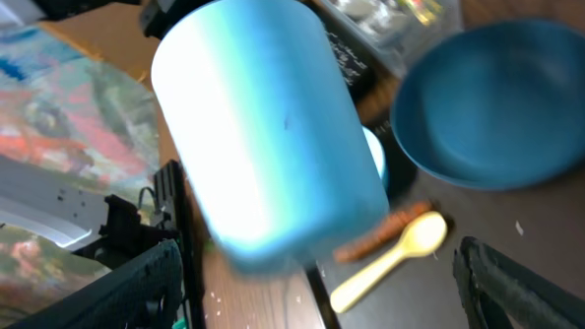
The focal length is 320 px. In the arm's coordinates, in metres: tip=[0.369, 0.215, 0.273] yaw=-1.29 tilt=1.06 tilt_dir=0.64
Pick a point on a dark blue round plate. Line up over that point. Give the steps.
Dark blue round plate: at (502, 102)
Where the gripper would land: (468, 315)
Gap right in the image ≈ 0.085 m
Gap up in the image ≈ 0.215 m
Image right, in the arm's axes = (cos(yaw), sin(yaw)) = (cos(-1.29), sin(-1.29)) = (0.277, -0.961)
Image up, in the arm's axes = (-sin(yaw), cos(yaw)) = (0.961, 0.277)
Move = gap right × image right + gap up × image up = 0.085 × (0.277, -0.961) + 0.215 × (0.961, 0.277) = (0.230, -0.022) m
Goal = tip + move = (0.369, 0.215) + (0.230, -0.022) = (0.599, 0.193) m
Distance to move = √(0.230² + (-0.022)²) = 0.231 m
Lined up already (within 0.02 m)? 0.231 ≥ 0.02, so no
